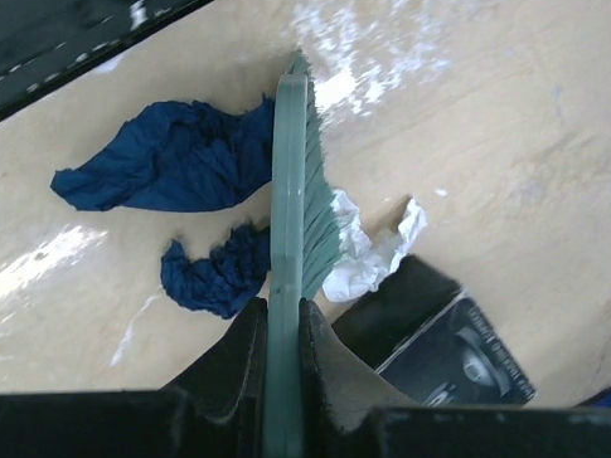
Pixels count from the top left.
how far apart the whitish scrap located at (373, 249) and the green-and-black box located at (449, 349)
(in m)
I get 0.068 m.
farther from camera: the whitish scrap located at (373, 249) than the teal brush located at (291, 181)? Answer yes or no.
Yes.
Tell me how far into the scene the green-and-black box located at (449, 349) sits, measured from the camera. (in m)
The camera is 0.255 m from the green-and-black box located at (449, 349).
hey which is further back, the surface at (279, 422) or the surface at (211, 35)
The surface at (211, 35) is more distant.
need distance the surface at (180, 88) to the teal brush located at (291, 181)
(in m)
approx 0.112 m
